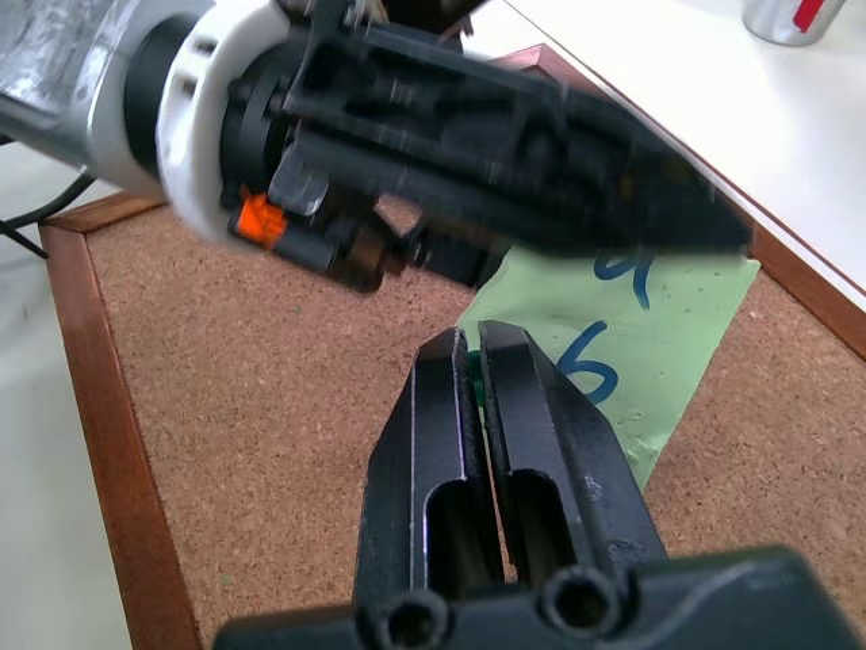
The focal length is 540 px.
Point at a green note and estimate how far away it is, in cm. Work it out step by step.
Pixel: (651, 318)
Edges: (502, 267), (701, 376)
Span in pixels = √((701 - 502)² + (376 - 267)²) = 227 px
Physical span ≈ 4.9 cm
Depth = focal length · physical span / span in pixels = 540 · 4.9 / 227 = 11.7 cm
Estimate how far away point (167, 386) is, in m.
0.208
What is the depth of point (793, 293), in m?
0.234
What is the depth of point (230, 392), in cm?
20.6
